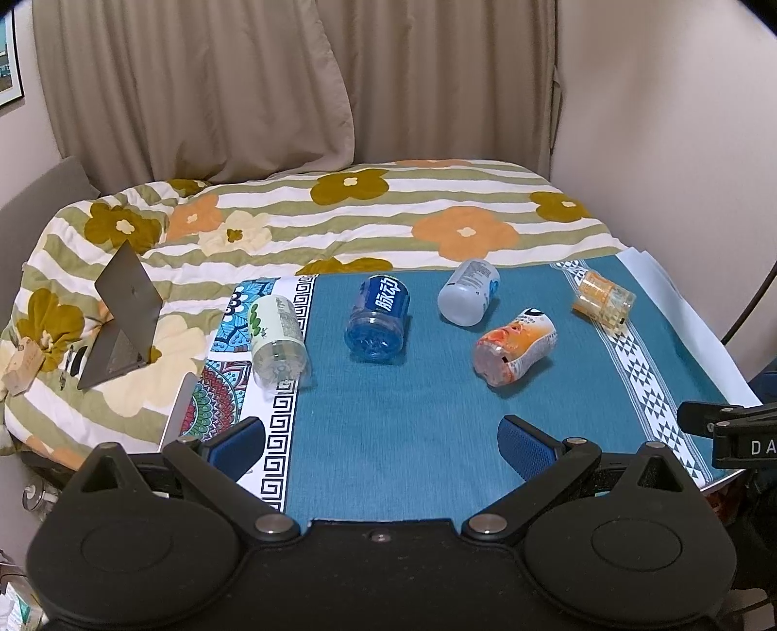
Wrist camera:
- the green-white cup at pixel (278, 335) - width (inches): 2
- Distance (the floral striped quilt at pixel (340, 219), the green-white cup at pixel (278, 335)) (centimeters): 73
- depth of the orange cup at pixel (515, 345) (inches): 14
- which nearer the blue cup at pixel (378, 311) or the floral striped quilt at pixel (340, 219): blue cup
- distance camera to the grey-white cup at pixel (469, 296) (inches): 16
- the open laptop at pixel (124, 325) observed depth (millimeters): 610
